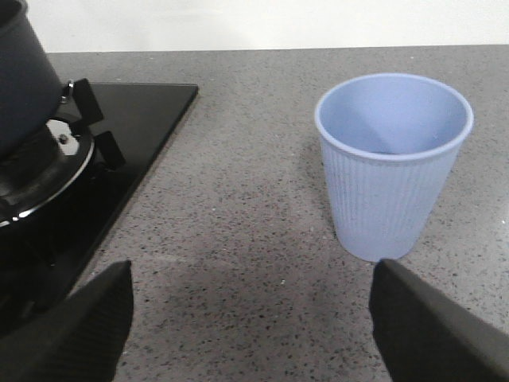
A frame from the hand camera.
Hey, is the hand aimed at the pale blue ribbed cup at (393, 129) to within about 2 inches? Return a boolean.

false

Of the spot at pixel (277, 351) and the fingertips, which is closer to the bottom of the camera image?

The spot at pixel (277, 351) is nearer the bottom of the camera image than the fingertips.

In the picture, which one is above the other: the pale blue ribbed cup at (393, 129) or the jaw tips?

In the picture, the pale blue ribbed cup at (393, 129) is above the jaw tips.

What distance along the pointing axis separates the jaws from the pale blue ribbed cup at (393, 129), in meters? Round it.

0.16 meters or so.

